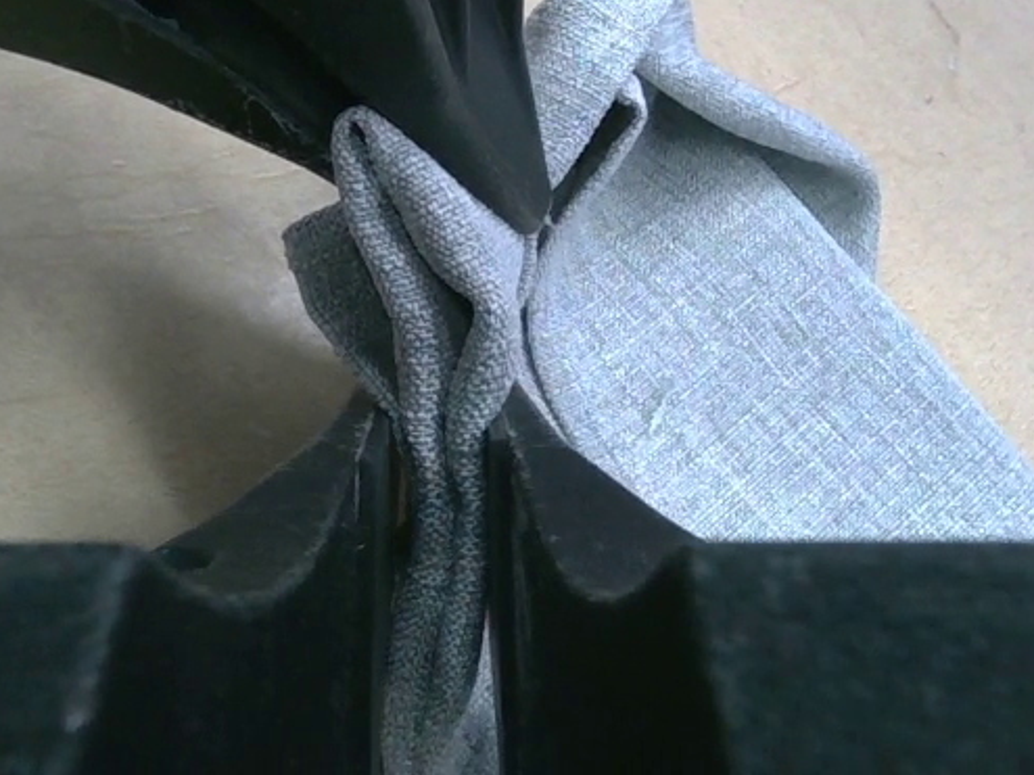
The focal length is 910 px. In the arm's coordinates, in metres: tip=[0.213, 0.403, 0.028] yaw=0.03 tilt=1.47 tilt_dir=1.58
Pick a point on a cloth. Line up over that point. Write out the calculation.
Cloth: at (690, 322)
Where the gripper would land: (435, 383)
Offset right in the picture: about 0.055 m
Offset up in the picture: about 0.024 m
Picture right, in the arm's axes = (cos(yaw), sin(yaw)) = (cos(0.03), sin(0.03)) = (1.000, 0.030)
Picture up, in the arm's axes = (-sin(yaw), cos(yaw)) = (-0.030, 1.000)
Move = offset right * picture right + offset up * picture up = 0.055 * (1.000, 0.030) + 0.024 * (-0.030, 1.000) = (0.054, 0.026) m
New position = tip + move = (0.213, 0.403) + (0.054, 0.026) = (0.267, 0.429) m
Distance to move = sqrt(0.054^2 + 0.026^2) = 0.060 m
Lined up before the move (within 0.02 m)? 0.060 >= 0.02, so no
